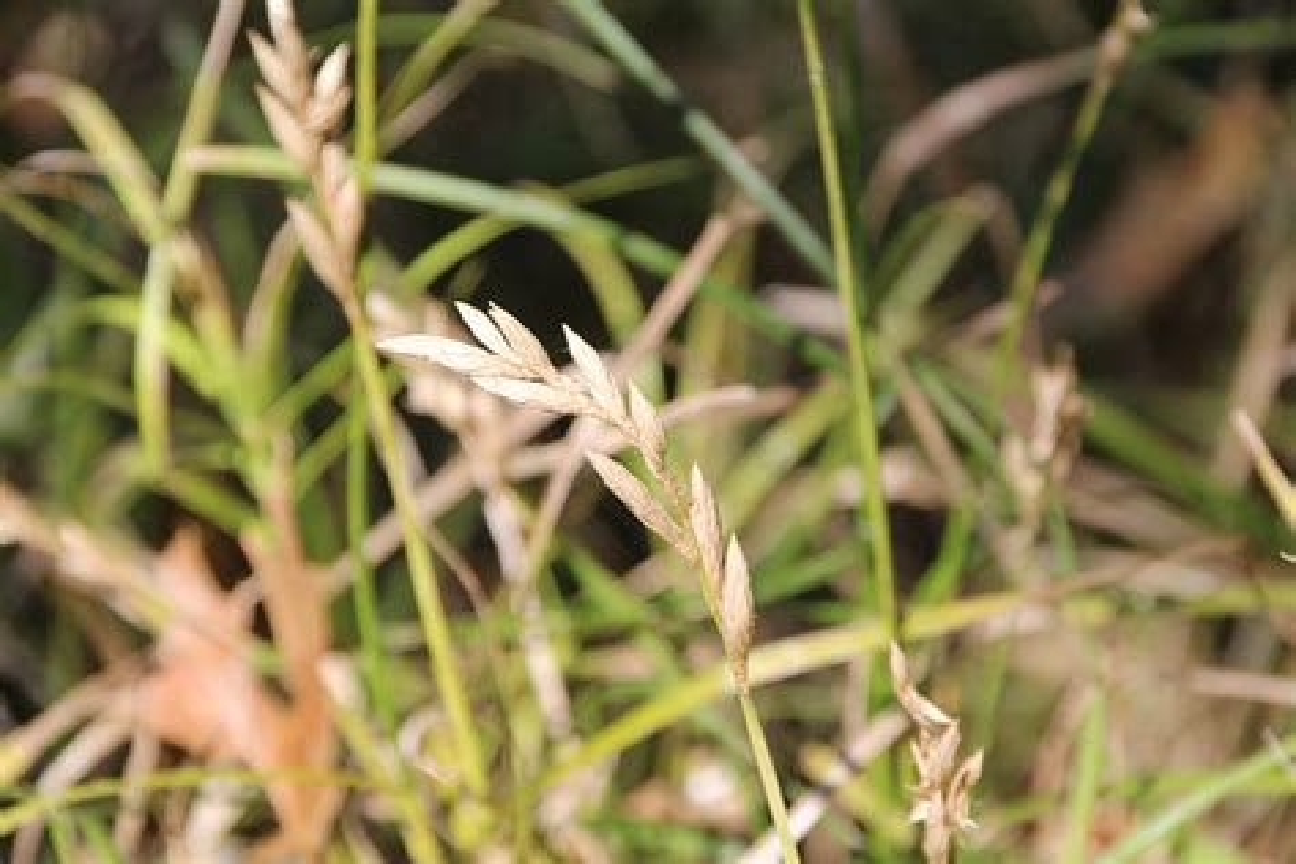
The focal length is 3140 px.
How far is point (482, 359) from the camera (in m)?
0.272
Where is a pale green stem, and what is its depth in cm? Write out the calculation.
Position in the image: (419, 559)
Edges: (354, 296), (479, 794)
Apparent size = √((479 - 354)² + (794 - 296)²) = 513 px
Actual size ≈ 5.5 cm
Depth = focal length · actual size / apparent size = 3140 · 5.5 / 513 = 33.7 cm
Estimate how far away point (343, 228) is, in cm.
31.4
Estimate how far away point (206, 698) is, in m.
0.426
